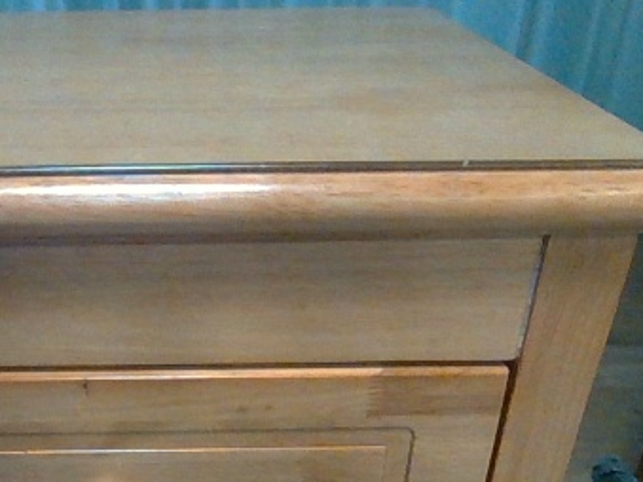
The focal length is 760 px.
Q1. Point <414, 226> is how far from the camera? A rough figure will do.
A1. I'd estimate 29 centimetres.

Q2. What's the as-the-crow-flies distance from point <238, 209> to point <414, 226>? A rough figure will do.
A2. Around 7 centimetres.

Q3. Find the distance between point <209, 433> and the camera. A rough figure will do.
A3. 33 centimetres or so.

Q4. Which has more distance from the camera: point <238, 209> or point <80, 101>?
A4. Point <80, 101> is further.

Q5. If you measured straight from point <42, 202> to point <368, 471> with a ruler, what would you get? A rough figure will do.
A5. Looks like 20 centimetres.

